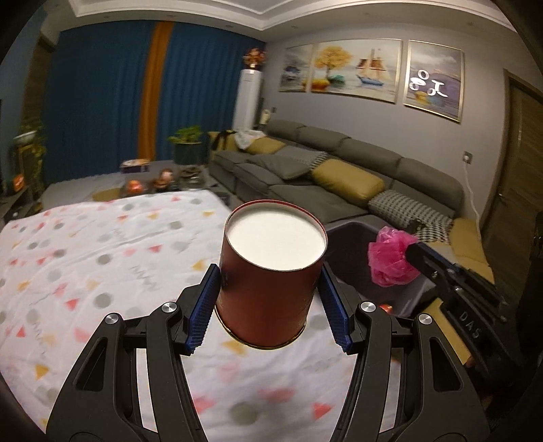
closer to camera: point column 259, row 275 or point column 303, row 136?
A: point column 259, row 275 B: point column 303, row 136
A

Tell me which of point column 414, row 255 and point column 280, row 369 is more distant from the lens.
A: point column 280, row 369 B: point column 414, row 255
A

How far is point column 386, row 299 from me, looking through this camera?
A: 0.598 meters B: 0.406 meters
B

